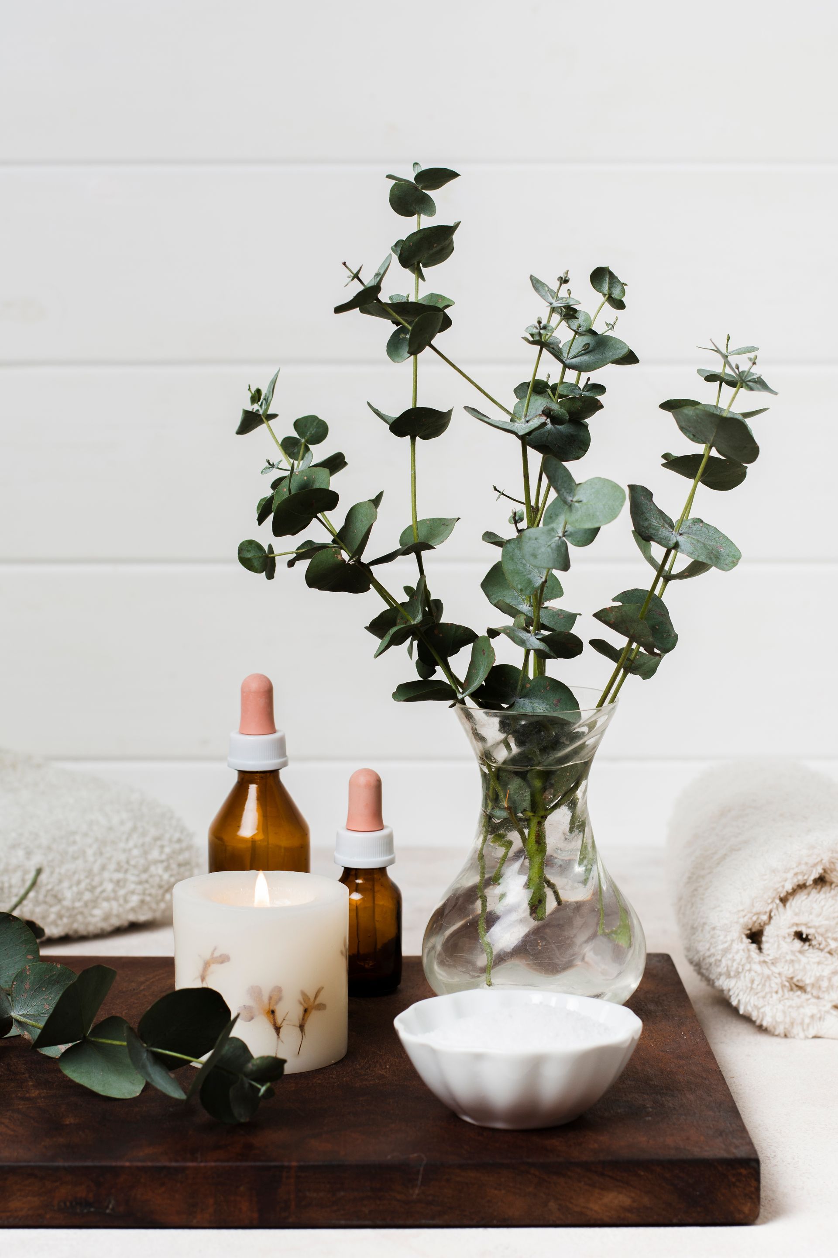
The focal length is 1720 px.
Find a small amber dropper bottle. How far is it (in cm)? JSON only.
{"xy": [369, 889], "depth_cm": 85.1}
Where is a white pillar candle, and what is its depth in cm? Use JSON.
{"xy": [270, 959], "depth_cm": 73.3}
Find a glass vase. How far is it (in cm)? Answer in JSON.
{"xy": [535, 868], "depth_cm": 77.5}
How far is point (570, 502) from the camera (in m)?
0.73
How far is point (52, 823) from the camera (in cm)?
100.3
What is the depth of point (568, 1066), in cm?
65.7
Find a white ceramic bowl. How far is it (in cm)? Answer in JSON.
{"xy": [519, 1068], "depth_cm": 65.7}
